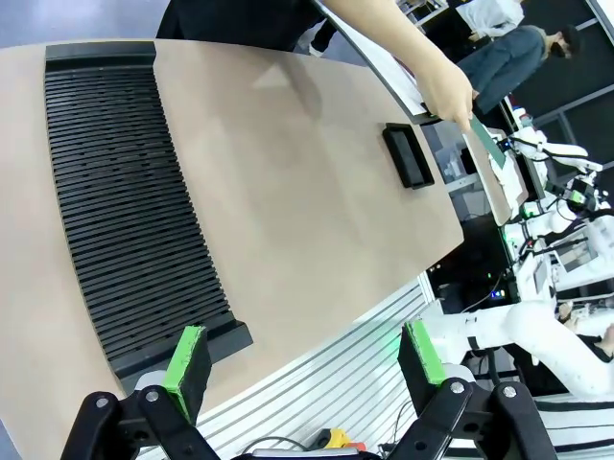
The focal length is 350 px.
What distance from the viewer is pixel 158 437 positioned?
7.8cm

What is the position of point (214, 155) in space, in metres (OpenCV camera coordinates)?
(-0.147, -0.126, 0.531)

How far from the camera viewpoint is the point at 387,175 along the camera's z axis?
830 millimetres

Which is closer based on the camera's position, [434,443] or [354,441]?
[434,443]

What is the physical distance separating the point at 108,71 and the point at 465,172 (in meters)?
2.225

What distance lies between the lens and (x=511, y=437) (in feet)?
0.245

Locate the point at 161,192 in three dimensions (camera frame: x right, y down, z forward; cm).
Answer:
(-19.4, -5.8, 43.6)

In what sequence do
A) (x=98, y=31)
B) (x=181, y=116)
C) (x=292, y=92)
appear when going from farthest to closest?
(x=98, y=31) > (x=292, y=92) > (x=181, y=116)

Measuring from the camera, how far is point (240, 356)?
1.523 ft

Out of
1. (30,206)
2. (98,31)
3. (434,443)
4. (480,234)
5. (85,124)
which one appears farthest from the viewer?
(480,234)

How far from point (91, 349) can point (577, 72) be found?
4.663m

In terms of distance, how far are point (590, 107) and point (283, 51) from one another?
4139 mm

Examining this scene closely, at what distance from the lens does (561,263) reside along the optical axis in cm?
230.3

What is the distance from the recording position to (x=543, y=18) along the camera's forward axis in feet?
8.897

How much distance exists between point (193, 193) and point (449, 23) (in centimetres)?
300.9

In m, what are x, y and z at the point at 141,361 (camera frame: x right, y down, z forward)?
(-0.191, 0.147, 0.354)

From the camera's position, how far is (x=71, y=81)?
37.5cm

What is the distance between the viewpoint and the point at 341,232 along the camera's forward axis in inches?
26.34

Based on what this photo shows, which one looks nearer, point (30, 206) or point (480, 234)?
point (30, 206)

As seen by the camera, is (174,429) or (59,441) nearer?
(174,429)

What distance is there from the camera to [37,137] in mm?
341

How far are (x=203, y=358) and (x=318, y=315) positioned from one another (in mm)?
457

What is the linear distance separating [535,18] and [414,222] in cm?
388.0
